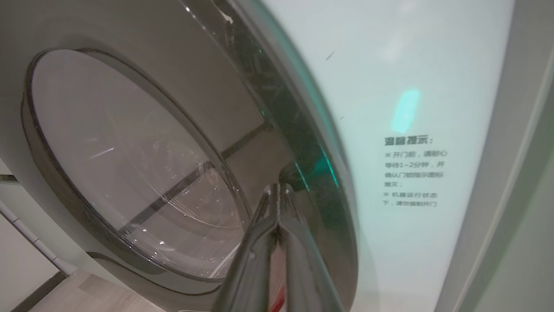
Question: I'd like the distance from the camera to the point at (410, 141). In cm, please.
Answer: Estimated at 12.2 centimeters.

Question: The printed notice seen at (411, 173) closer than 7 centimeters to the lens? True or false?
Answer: False.

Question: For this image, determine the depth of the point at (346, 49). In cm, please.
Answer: That's 10.9 centimeters.

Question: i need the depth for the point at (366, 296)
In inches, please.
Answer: 8.5 inches.

